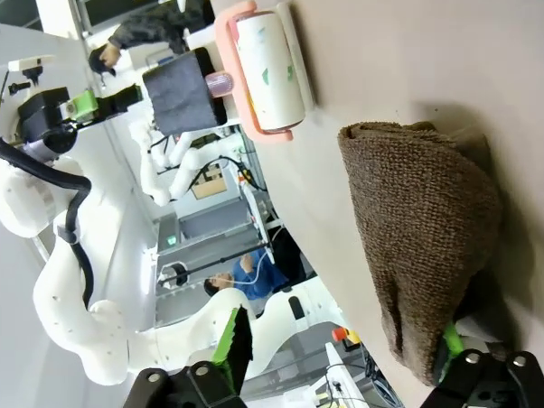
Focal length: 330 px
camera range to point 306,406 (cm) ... 108
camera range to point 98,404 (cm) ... 203
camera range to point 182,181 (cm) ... 205
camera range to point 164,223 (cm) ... 574
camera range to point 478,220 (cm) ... 10
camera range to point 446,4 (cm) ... 11
